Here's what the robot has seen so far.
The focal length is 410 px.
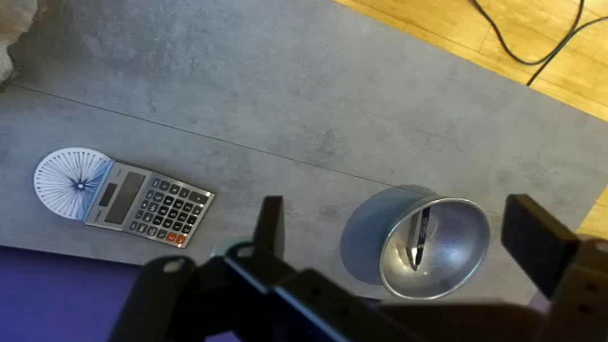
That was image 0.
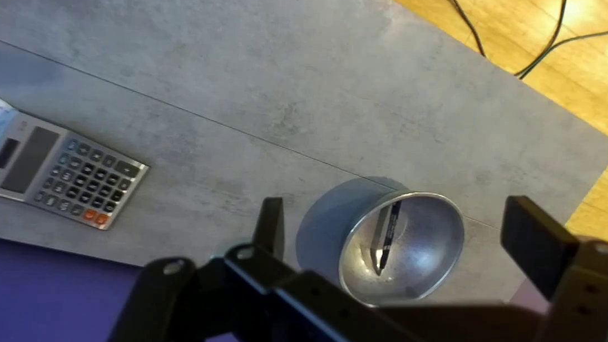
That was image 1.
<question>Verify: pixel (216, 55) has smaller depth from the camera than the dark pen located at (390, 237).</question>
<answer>Yes</answer>
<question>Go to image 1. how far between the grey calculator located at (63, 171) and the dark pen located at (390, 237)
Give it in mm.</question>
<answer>439</answer>
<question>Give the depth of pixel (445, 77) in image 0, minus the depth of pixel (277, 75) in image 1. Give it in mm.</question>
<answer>106</answer>
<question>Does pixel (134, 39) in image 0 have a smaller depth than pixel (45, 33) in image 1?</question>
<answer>No</answer>
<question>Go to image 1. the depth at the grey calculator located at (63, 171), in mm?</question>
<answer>457</answer>
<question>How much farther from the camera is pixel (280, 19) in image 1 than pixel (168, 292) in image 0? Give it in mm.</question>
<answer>367</answer>
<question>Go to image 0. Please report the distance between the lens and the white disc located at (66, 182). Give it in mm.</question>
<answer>533</answer>
